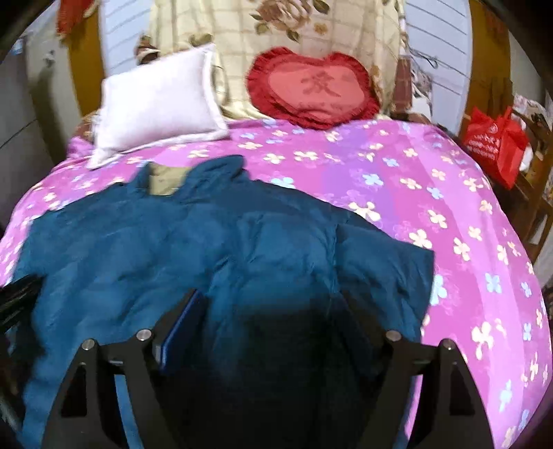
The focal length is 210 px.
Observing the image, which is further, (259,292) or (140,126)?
(140,126)

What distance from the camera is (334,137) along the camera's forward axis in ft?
1.677

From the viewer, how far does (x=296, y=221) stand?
0.481 ft

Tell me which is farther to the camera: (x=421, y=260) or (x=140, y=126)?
(x=140, y=126)

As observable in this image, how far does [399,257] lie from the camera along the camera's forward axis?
125 millimetres

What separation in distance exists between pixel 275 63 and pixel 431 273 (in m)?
0.753

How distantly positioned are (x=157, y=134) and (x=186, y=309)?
542 mm

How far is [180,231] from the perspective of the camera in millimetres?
151

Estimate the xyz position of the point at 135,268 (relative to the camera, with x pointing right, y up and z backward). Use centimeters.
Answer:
(-9.3, -2.3, -12.8)

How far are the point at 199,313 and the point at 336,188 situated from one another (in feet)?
0.862

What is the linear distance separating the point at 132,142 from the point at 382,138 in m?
0.663

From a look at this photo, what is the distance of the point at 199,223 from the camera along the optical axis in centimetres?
15.3

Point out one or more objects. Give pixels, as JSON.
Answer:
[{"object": "jacket", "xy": [138, 248]}, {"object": "red bag", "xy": [493, 145]}]

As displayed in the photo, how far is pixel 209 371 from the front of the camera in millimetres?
91

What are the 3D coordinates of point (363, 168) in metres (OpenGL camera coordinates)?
(0.173, 0.121, -0.338)

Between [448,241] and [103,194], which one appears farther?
[103,194]

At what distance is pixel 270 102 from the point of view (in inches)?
23.29

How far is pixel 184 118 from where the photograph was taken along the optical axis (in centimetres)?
46.4
